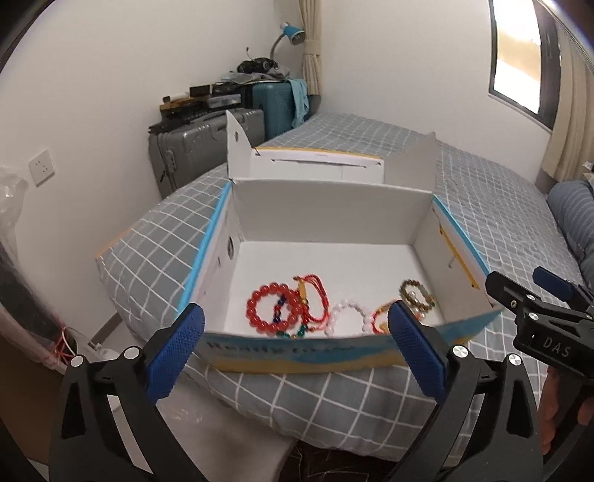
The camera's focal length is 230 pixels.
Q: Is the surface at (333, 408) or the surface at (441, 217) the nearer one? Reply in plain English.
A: The surface at (333, 408) is in front.
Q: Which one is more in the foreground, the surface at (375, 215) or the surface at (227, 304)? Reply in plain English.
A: The surface at (227, 304), it seems.
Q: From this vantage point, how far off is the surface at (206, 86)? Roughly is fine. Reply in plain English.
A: Approximately 695 millimetres.
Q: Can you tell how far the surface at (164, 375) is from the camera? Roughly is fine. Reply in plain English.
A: Looks like 65 millimetres.
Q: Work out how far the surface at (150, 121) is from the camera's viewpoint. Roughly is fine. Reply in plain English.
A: The camera is 657 millimetres from the surface at (150, 121).
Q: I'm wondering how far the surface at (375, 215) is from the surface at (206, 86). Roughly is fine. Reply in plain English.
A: It comes to 820 millimetres.
